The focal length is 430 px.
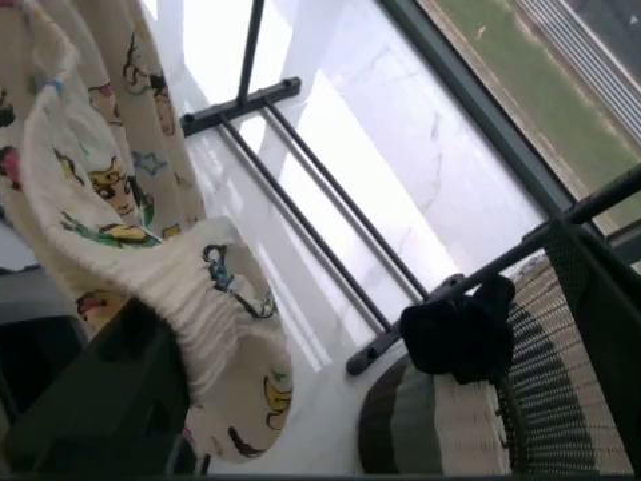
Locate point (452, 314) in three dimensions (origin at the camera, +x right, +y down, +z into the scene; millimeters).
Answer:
(179, 100, 568)

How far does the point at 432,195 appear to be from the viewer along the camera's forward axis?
125.0 centimetres

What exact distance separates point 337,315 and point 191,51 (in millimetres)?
840

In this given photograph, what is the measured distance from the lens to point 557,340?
775 mm

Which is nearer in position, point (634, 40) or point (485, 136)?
point (634, 40)

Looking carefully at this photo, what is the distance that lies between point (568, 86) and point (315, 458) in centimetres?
122.6

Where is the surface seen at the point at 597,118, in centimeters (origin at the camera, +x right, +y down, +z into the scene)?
(81.3, -35.8, 119.2)

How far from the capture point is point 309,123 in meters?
1.238

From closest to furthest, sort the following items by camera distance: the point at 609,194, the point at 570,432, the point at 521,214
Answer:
the point at 609,194, the point at 570,432, the point at 521,214

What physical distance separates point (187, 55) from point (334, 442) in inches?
42.03

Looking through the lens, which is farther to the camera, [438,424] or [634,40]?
[634,40]

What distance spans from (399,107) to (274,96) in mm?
412

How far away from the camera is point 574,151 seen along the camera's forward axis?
1.277 m

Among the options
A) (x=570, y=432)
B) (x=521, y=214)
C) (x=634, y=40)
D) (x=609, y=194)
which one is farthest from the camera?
(x=521, y=214)

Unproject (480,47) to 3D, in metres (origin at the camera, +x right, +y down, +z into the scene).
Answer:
(0.536, -0.646, 1.397)

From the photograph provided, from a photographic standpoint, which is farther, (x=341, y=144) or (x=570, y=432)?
(x=341, y=144)

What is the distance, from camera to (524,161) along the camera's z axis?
4.383ft

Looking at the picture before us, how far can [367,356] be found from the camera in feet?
3.188

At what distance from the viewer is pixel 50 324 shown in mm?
608

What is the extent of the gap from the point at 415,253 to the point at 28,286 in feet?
2.790

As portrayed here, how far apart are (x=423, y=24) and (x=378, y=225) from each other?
0.821m

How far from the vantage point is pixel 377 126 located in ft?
4.271

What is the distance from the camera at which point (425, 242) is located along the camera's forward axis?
1173 mm
